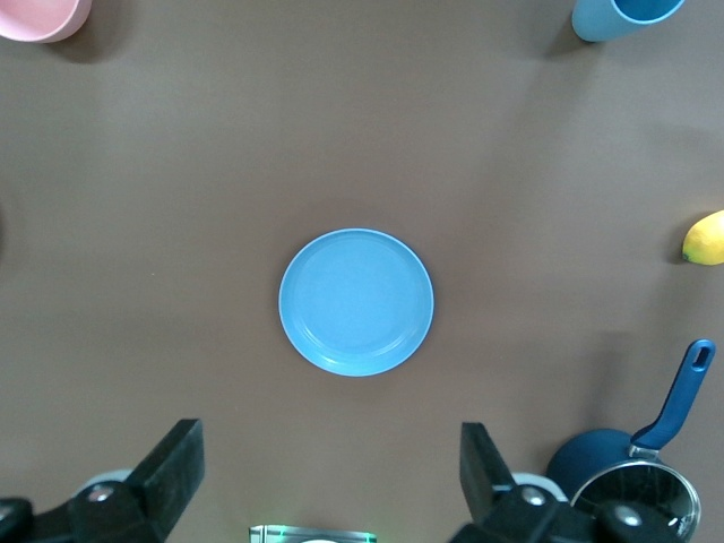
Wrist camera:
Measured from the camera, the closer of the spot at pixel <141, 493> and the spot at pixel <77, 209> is the spot at pixel <141, 493>.
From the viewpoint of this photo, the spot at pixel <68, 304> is 592 mm away.
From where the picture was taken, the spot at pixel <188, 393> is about 619 mm away.
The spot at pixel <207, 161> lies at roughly 547 mm from the camera.
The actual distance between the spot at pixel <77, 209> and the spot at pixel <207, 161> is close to 186 mm.
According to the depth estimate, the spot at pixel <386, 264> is 568 mm from the camera.
